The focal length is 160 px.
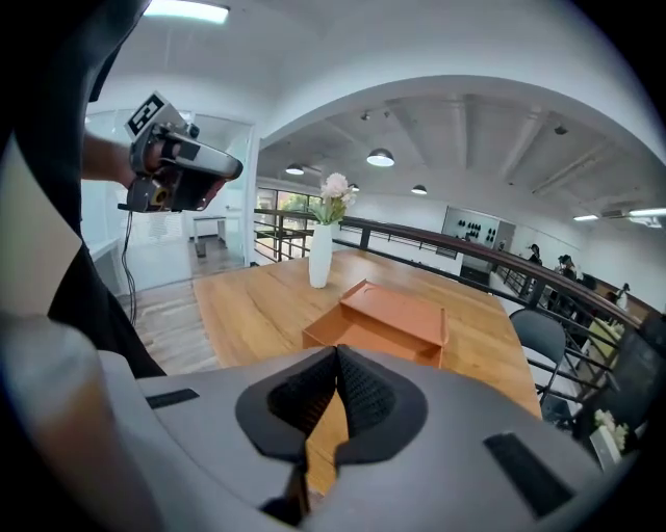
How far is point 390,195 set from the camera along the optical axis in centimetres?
563.6

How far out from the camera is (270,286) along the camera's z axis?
52.4 centimetres

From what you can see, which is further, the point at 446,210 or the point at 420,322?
the point at 446,210

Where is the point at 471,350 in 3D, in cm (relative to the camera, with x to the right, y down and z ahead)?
(36.8, 22.2, 31.7)

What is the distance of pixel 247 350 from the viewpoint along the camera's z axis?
272 millimetres

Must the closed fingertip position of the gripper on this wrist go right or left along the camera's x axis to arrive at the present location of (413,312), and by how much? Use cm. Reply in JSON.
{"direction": "right", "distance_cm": 19.2}

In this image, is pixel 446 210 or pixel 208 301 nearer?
pixel 208 301

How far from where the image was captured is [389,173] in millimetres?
5378

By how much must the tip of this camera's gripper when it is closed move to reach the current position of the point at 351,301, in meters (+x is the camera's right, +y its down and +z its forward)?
(0.043, 0.025, 0.253)

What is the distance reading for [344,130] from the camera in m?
3.601

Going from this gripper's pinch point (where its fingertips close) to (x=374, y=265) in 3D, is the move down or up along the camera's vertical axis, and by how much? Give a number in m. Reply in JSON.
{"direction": "up", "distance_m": 0.070}

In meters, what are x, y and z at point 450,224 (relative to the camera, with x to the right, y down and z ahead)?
(4.502, -1.719, 5.298)

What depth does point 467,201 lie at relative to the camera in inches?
177.36

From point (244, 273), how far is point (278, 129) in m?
2.431

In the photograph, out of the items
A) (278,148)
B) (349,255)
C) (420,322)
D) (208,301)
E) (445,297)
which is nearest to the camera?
(420,322)

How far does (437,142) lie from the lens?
3.318 m

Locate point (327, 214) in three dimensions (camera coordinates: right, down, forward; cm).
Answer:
(-2.6, -16.6, 46.8)

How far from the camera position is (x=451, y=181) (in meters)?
4.508

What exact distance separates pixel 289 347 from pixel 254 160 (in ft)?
9.784

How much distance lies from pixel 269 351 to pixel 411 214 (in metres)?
6.418

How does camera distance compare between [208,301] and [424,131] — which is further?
[424,131]

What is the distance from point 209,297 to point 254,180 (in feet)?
8.667

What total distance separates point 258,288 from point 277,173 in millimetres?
5960

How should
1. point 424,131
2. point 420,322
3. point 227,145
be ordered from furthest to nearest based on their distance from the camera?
point 424,131 → point 227,145 → point 420,322

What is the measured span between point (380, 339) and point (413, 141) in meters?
5.504

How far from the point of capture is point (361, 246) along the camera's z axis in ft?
4.434

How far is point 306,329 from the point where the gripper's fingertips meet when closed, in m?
0.192
